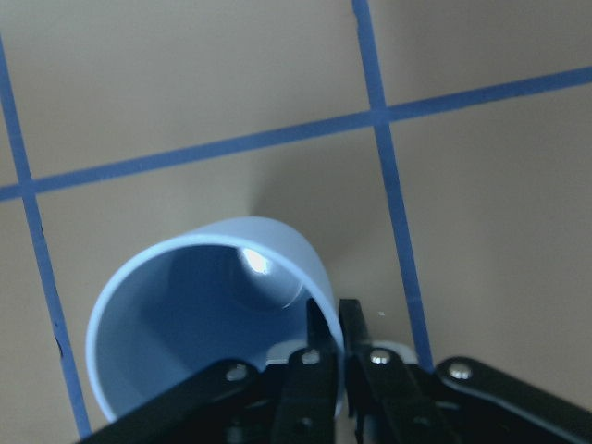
Straight-line distance, pixel <124, 133> to pixel <499, 80>, in cm? Answer in a sentence. The straight-line distance between pixel <124, 133> and pixel <499, 80> is 23.4 cm.
need distance pixel <450, 116> to pixel <368, 420>
[cm] Answer in a sentence. Taking depth into account, pixel <450, 116> and pixel <368, 420> are 20.7 cm apart.
Guess how far pixel <124, 133> is from the lens. [cm] Answer in a sentence. The camera sees pixel <124, 133> at a depth of 27.7 cm.
